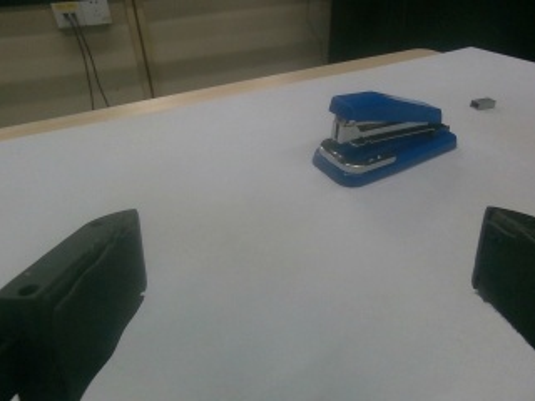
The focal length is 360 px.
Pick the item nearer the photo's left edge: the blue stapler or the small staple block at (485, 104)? the blue stapler
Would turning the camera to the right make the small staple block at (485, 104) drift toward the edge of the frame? no
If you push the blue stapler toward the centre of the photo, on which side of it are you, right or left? right
